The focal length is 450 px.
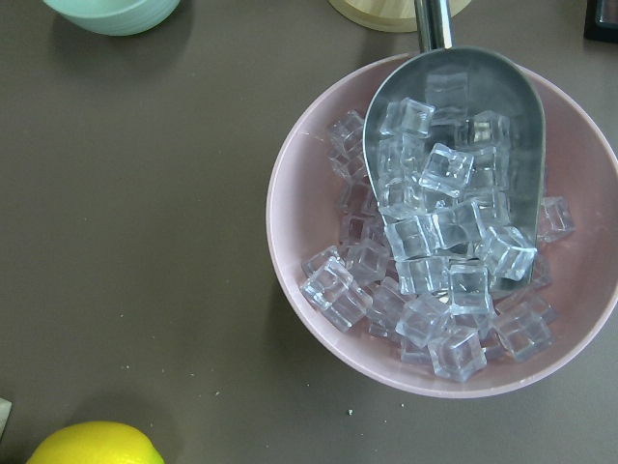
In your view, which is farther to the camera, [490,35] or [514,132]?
[490,35]

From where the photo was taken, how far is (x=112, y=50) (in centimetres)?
40.7

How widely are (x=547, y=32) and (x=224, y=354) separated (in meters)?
0.37

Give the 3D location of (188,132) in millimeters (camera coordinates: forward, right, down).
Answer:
(382, -103, -84)

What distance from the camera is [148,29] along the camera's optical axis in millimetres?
408

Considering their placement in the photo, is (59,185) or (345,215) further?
(59,185)

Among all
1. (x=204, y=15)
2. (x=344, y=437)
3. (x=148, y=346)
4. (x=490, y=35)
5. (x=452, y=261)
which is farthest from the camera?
(x=204, y=15)

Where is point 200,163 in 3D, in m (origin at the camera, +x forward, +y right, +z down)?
(0.375, -0.092, -0.056)

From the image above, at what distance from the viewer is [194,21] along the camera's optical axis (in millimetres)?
406

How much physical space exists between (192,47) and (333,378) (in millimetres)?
308

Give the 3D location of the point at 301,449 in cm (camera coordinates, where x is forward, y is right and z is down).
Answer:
(31.8, -0.5, 15.6)

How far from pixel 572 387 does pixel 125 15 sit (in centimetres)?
43.9

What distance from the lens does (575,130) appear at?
0.26 metres

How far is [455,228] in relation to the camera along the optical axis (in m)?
0.25

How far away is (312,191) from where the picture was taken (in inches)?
12.10

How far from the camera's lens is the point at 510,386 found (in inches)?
8.96

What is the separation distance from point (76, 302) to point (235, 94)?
21.6cm

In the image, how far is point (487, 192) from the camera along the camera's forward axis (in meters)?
0.26

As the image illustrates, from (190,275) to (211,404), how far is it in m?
0.10

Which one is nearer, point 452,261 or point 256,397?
point 452,261

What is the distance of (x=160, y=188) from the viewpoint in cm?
37.4

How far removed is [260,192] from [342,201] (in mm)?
73

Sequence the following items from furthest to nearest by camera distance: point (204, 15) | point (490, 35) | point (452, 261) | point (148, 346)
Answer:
1. point (204, 15)
2. point (490, 35)
3. point (148, 346)
4. point (452, 261)
